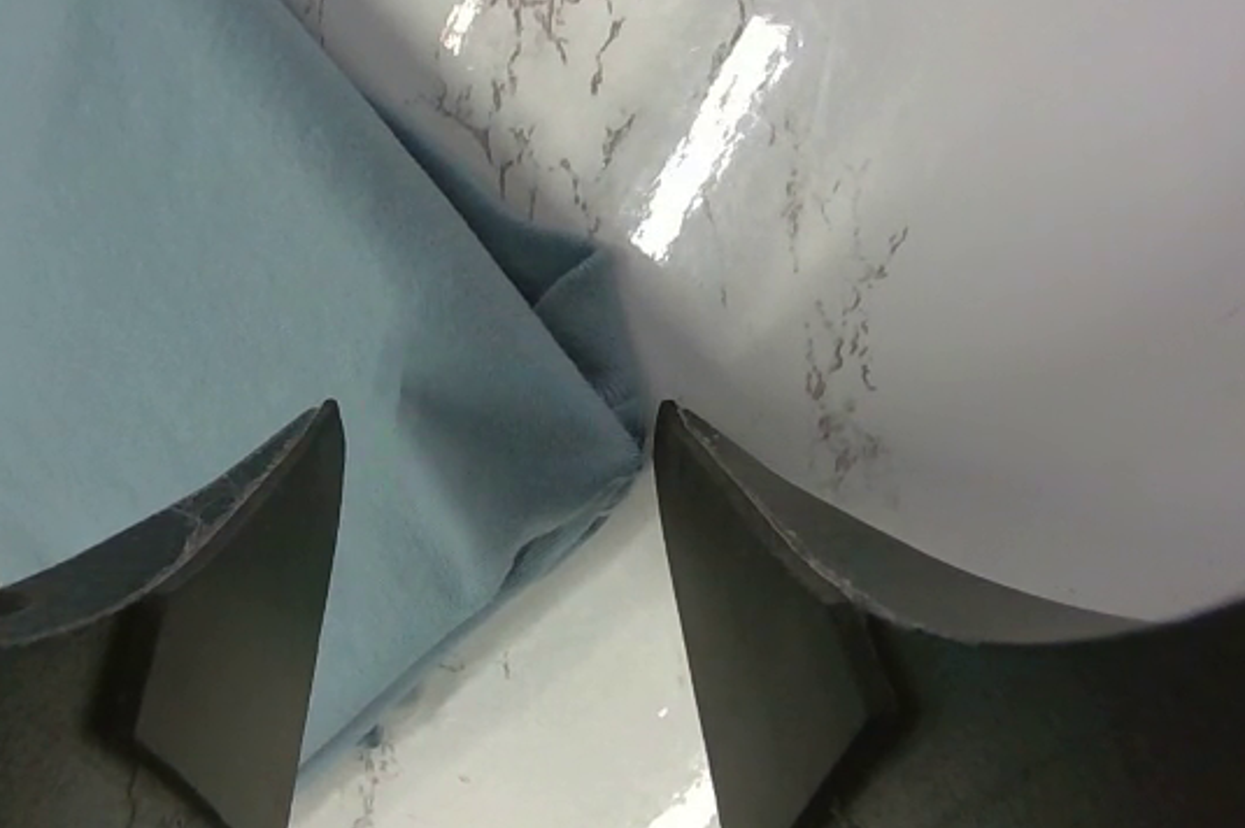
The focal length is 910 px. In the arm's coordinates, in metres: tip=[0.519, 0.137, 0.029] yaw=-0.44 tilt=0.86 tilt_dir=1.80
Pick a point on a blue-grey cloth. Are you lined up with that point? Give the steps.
Blue-grey cloth: pixel (159, 238)
Spot straight below the gripper: (499, 435)
Error right in the image ≈ -0.096 m
Error up in the image ≈ 0.025 m
Image right, in the arm's axes = (cos(yaw), sin(yaw)) = (cos(-0.44), sin(-0.44)) = (0.905, -0.426)
Image up, in the arm's axes = (-sin(yaw), cos(yaw)) = (0.426, 0.905)
Move = error right × image right + error up × image up = -0.096 × (0.905, -0.426) + 0.025 × (0.426, 0.905) = (-0.076, 0.064) m
Goal = tip + move = (0.519, 0.137) + (-0.076, 0.064) = (0.443, 0.201) m
Length of the move = √((-0.076)² + 0.064²) = 0.099 m
Lined up (within 0.02 m)? 0.099 ≥ 0.02, so no
